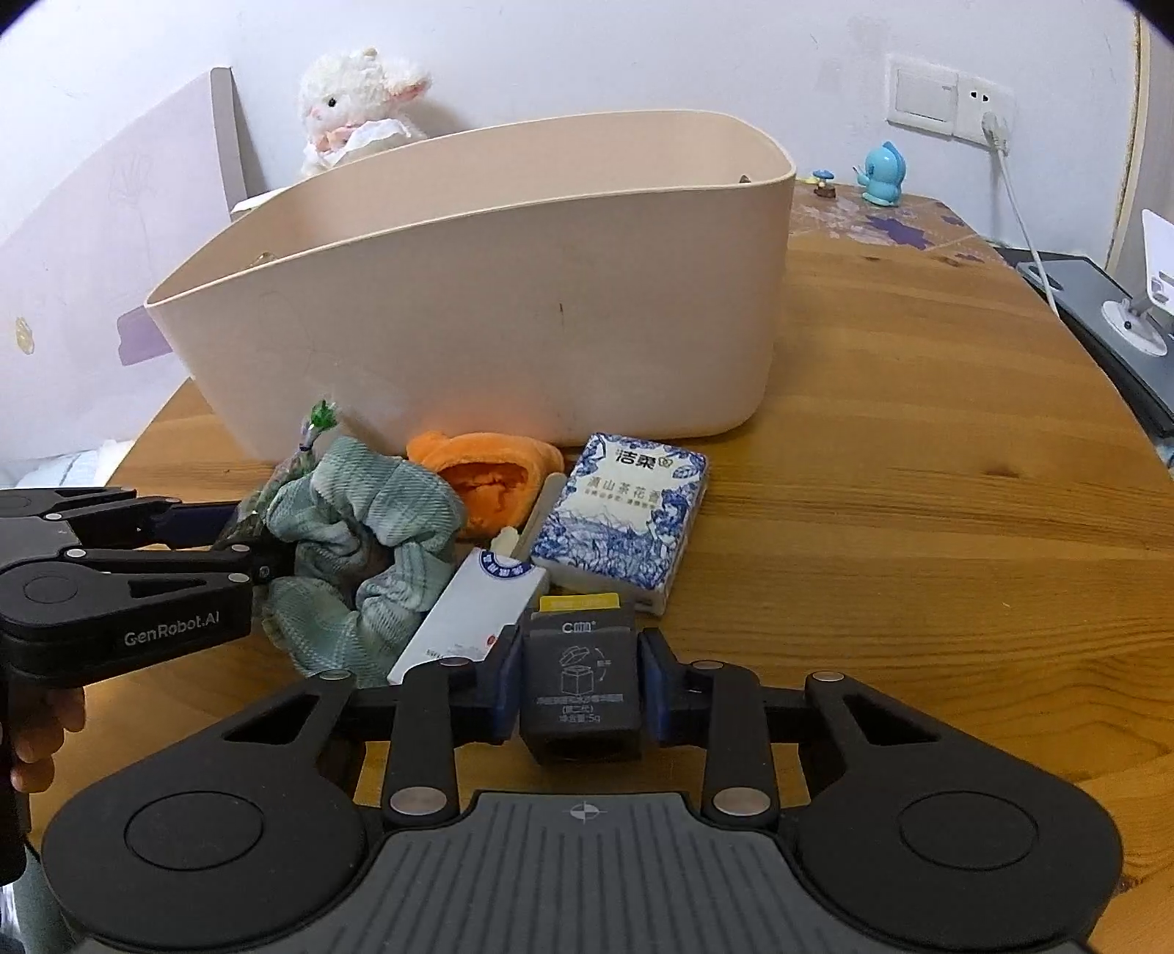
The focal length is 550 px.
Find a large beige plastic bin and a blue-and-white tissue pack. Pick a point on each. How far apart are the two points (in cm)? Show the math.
Large beige plastic bin: pixel (564, 279), depth ≈ 16.9 cm
Blue-and-white tissue pack: pixel (617, 528), depth ≈ 19.0 cm
Difference across the image ≈ 8.4 cm
Depth difference = 19.0 - 16.9 = 2.1 cm
Straight-line distance = sqrt(difference across the image^2 + depth difference^2) = sqrt(8.4^2 + 2.1^2) = 8.7 cm
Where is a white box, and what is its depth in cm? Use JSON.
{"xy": [491, 591], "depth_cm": 18.7}
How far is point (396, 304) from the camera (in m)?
0.175
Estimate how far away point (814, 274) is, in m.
0.348
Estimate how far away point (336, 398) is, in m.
0.214
